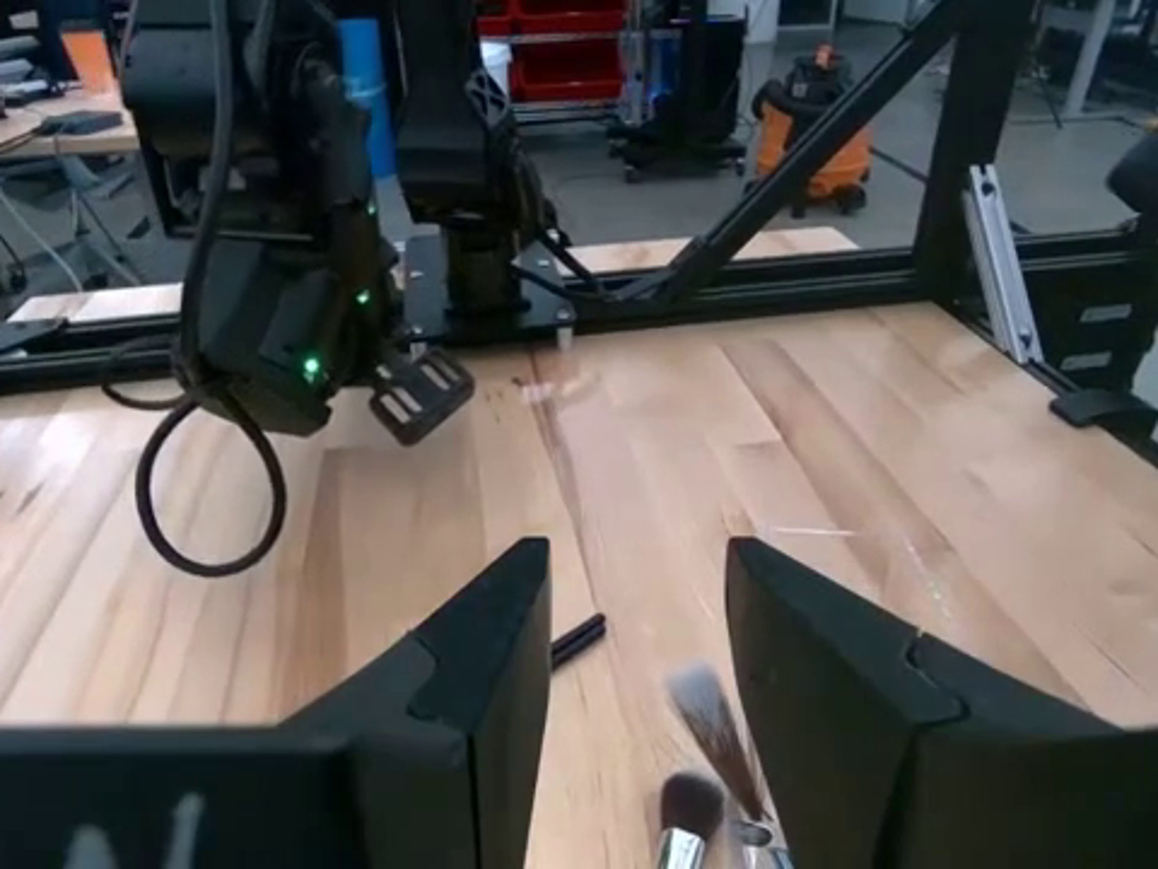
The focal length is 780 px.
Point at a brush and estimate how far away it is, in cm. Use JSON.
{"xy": [691, 795], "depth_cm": 27.7}
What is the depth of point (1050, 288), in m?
0.645
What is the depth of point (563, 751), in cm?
30.5
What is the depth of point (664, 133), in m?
3.683
